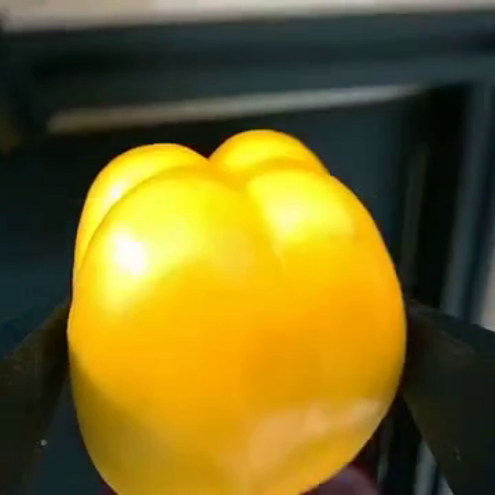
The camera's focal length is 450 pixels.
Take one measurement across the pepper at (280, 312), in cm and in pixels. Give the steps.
Physical span ≈ 6.6 cm
Endpoints: (70, 312), (404, 312)
Span in pixels = 404 - 70 = 334 px
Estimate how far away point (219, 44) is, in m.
0.118
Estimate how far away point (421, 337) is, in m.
0.091
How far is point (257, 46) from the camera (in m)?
0.120
